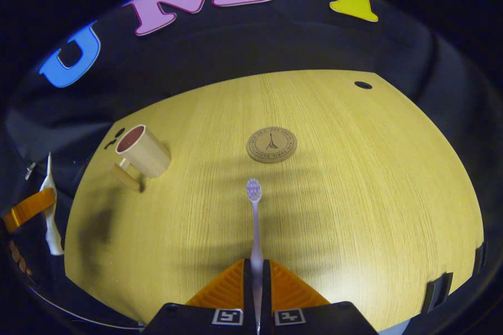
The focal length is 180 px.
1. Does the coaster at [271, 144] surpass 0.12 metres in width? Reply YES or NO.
NO
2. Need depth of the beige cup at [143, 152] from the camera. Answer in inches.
Roughly 10.9 inches from the viewpoint.
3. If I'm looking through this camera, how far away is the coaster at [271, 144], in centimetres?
It's about 30.9 centimetres away.
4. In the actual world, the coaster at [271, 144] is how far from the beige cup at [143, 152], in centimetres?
About 23.6 centimetres apart.
